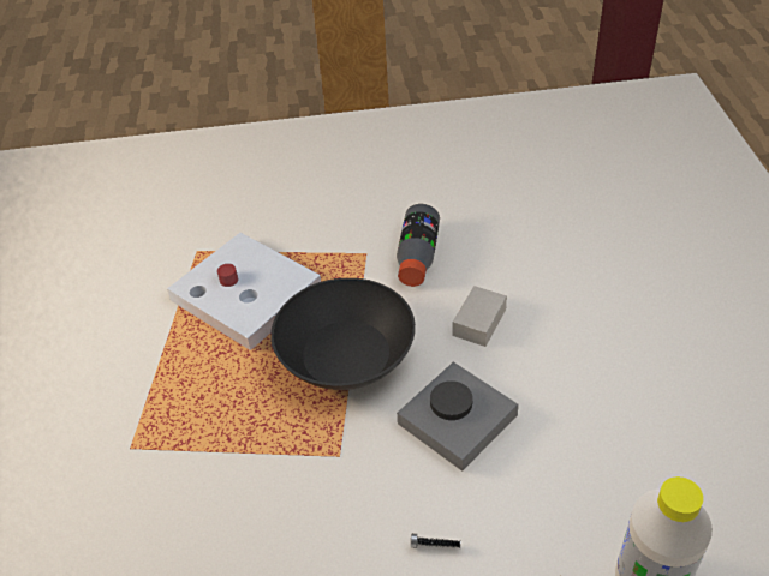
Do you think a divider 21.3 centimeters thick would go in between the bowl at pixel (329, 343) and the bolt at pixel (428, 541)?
no

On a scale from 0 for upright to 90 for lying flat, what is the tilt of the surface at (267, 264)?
90°

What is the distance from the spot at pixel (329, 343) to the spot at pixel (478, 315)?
16.0 centimeters

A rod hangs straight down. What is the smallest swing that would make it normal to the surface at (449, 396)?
0°

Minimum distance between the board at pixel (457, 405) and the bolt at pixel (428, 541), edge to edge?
7.2 centimeters

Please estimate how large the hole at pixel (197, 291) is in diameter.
1.9 centimeters

